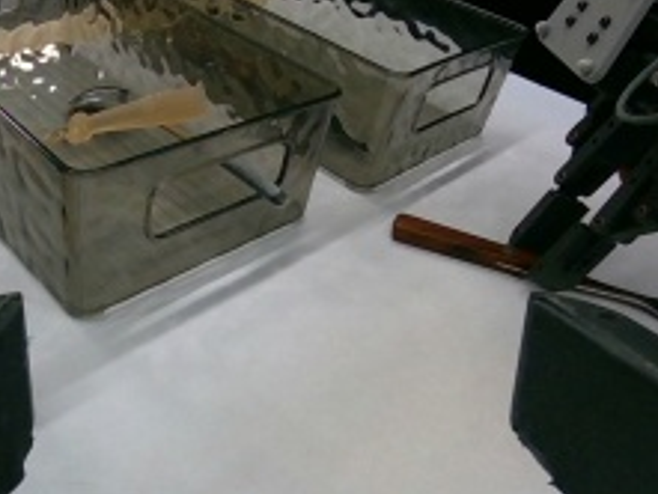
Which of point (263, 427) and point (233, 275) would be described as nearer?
point (263, 427)

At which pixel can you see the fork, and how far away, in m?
[602, 284], 0.378 m

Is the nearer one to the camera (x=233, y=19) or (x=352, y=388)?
(x=352, y=388)

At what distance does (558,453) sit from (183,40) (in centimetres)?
35.4

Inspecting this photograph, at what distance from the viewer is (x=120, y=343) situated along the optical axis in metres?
0.261

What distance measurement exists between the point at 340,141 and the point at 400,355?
14.8cm

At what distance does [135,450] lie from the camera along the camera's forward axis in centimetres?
22.4

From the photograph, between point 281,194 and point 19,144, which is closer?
point 19,144

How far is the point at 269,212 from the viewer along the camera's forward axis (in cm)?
33.3

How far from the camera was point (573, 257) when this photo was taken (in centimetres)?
34.4

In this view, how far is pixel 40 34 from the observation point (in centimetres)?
44.9

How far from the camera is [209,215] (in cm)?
29.5

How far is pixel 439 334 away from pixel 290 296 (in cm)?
7.2

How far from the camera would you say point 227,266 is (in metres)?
0.317

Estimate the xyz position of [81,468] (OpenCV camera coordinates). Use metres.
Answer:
(-0.087, 0.078, 0.213)

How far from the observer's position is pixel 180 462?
0.740ft

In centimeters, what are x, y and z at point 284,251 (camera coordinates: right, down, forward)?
(-2.4, 0.3, 33.8)
